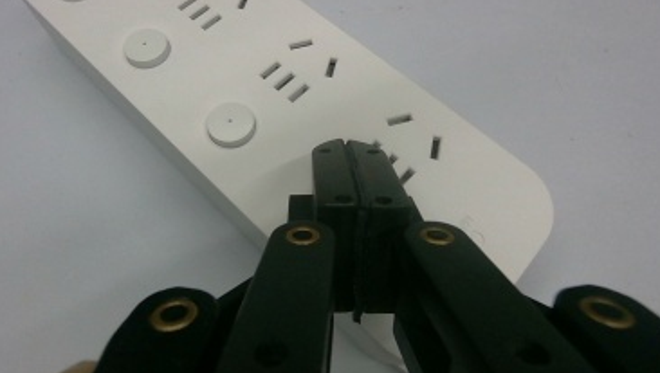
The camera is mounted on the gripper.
depth of pixel (406, 98)
Answer in a sentence.
Pixel (406, 98) lies at roughly 12.6 cm from the camera.
Which one is more distant from the lens: pixel (561, 96) or the strip located at (296, 87)? Answer in a sentence.
Comparing how far pixel (561, 96) and the strip located at (296, 87) are from the camera, the farther is pixel (561, 96).
Tell me the distance from the camera to pixel (13, 233). Answer in a sentence.
The camera depth at pixel (13, 233) is 13.6 cm.
Next, the distance between pixel (13, 233) and pixel (112, 109). Answer in a sentence.
A straight line from pixel (13, 233) to pixel (112, 109) would be 5.9 cm long.
Check the photo: how much farther is pixel (8, 254) than pixel (280, 328)? Answer in a sentence.
The difference in camera distance, pixel (8, 254) minus pixel (280, 328), is 7.9 cm.
